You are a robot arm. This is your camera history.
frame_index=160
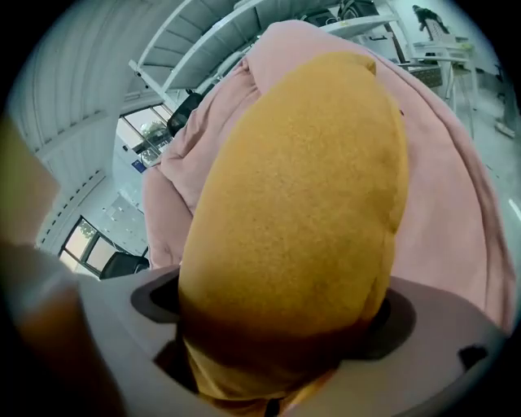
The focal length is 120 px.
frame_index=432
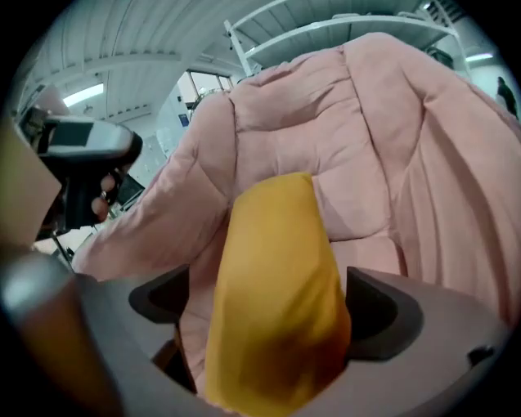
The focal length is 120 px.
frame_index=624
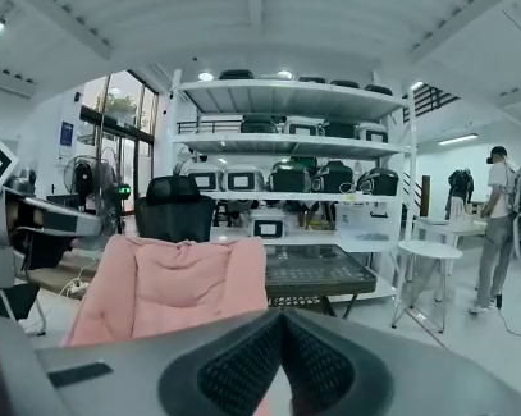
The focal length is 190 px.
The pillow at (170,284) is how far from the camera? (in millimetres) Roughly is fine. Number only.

672

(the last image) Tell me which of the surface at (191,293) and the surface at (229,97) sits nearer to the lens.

surface at (191,293)

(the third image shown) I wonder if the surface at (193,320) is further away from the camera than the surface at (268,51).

No.

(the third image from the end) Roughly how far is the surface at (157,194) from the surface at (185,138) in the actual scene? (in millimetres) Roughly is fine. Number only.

228

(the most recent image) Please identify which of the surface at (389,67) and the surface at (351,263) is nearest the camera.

surface at (351,263)

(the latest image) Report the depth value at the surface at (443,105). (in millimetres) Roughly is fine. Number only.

3072

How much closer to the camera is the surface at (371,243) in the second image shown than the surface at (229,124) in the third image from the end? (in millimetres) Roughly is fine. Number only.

76

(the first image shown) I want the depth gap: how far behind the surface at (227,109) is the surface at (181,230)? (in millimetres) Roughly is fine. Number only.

140

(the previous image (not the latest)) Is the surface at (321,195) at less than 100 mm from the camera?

No.

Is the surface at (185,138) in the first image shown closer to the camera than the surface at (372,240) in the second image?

No.

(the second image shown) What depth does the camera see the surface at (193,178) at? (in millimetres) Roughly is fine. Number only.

293

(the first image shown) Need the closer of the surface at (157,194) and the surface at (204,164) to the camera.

surface at (204,164)

